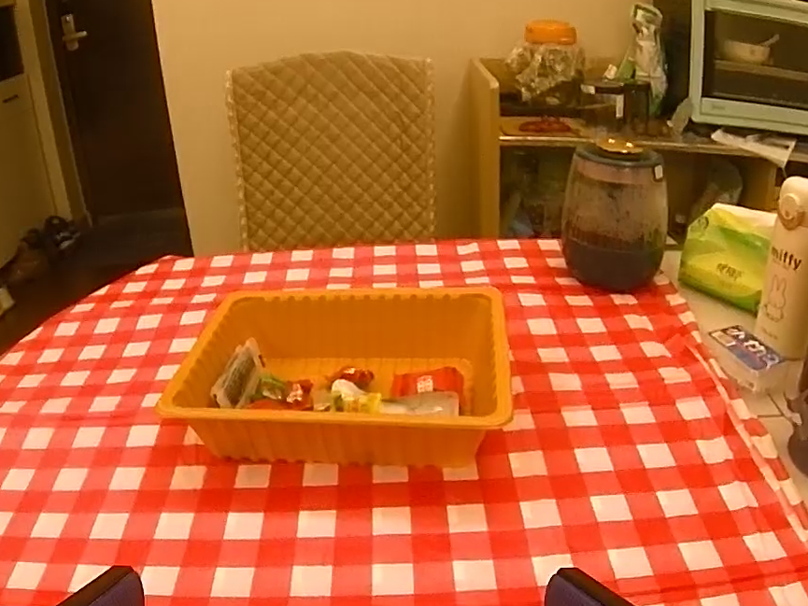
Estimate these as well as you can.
Is the shallow rectangular orange plastic tray at pixel [307, 333] small enough across to fit a 46 centimetres opening? (yes/no) Yes.
what is distance of the green tissue pack at pixel [722, 258] to the camera
Give it in cm. 73.3 centimetres.
